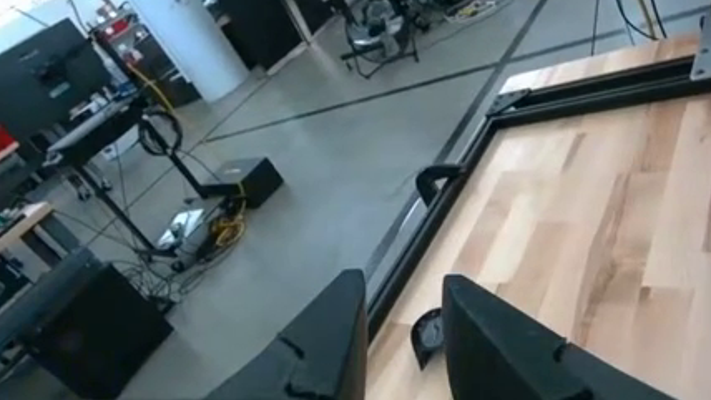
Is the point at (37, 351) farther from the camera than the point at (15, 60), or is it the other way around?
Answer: The farther one is the point at (15, 60).
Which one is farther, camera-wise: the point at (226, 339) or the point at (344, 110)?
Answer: The point at (344, 110) is further away.
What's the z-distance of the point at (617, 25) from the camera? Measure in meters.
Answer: It's about 2.98 metres away.
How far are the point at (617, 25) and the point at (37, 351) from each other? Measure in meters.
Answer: Roughly 3.37 metres in a straight line.
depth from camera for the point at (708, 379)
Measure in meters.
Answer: Depth: 0.40 metres.
